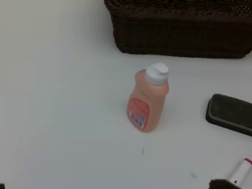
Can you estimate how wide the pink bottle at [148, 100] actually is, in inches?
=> I'd say 1.8 in.
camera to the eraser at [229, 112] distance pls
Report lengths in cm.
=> 43.7 cm.
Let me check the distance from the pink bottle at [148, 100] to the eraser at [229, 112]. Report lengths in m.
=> That's roughly 0.149 m.
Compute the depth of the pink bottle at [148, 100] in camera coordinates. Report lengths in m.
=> 0.365 m from the camera.
